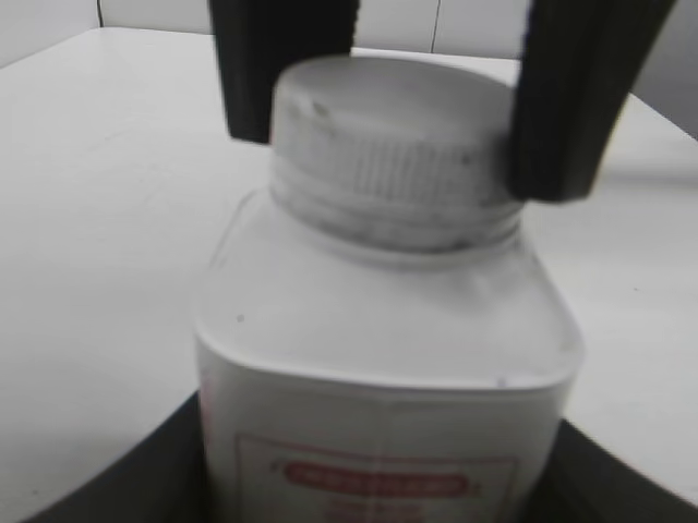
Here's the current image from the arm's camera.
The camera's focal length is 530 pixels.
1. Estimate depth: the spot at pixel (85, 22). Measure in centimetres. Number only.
61.1
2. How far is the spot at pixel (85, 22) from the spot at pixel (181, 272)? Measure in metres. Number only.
0.504
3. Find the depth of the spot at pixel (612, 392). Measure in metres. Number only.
0.199
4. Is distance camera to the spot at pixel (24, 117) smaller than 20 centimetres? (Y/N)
N
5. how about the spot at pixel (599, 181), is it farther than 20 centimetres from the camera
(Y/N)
Y
